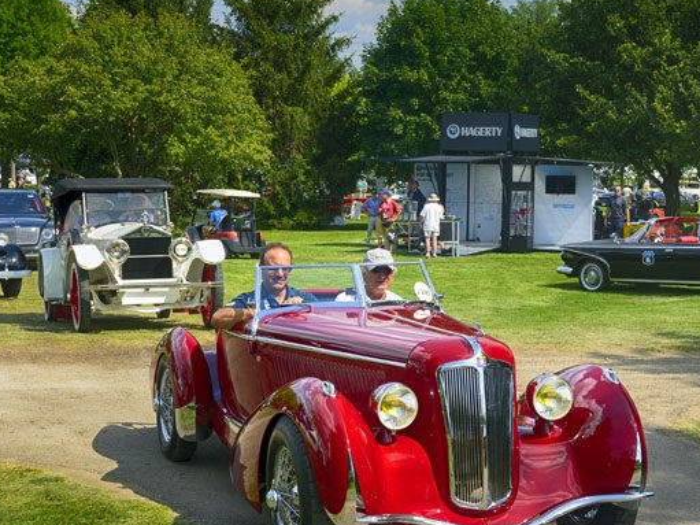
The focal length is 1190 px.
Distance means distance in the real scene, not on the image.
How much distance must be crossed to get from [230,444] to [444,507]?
237 centimetres

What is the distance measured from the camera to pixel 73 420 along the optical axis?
10.7 meters

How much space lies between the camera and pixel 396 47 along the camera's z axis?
195ft

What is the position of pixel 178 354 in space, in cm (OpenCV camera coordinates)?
(-131, 70, 910)

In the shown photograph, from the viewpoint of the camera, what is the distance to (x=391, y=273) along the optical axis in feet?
27.5

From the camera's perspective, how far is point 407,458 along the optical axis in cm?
632

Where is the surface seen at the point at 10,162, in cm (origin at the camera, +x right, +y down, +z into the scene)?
(-1546, -456, 5405)

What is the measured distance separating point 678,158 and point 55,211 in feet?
89.4

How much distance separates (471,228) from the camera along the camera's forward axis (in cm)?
3645

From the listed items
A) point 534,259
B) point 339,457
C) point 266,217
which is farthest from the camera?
point 266,217

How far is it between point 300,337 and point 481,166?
2909 centimetres

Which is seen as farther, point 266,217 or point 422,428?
point 266,217

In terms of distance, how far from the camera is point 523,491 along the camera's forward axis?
648 centimetres

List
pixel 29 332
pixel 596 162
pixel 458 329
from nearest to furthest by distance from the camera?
pixel 458 329 < pixel 29 332 < pixel 596 162

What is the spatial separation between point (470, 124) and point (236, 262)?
30.4ft

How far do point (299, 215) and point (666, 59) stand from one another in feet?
68.5

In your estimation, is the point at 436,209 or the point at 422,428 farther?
the point at 436,209

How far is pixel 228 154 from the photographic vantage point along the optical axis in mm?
41181

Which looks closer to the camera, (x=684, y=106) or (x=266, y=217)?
(x=684, y=106)

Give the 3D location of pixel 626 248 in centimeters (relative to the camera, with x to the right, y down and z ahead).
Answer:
(561, -28, 2403)

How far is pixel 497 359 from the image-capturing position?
6476mm

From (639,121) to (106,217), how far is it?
26.0 metres

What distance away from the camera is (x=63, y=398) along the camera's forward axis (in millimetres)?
11817
